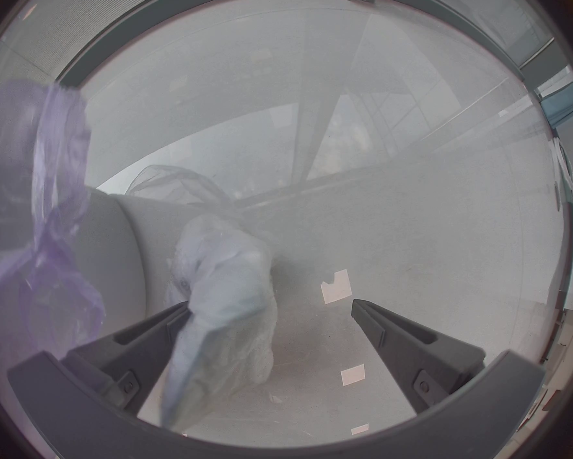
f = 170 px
**The spot at (343, 161) is how far from the camera? Answer in cm.**
16.3 cm.

**Compute the depth of the spot at (219, 175) in camera coordinates. Answer in cm.**
16.8 cm.

**depth of the spot at (275, 78)
Answer in cm.**
16.3 cm.

**the depth at the spot at (384, 235)? Answer in cm.**
15.4 cm.

**For this image, determine the depth of the spot at (231, 83). Answer in cm.**
16.0 cm.

**How far does the spot at (276, 89) lie from the point of view of this shot? Answer in cm.**
16.5 cm.

**How far from the camera would you say the spot at (301, 81) is? Answer in cm.**
16.7 cm.

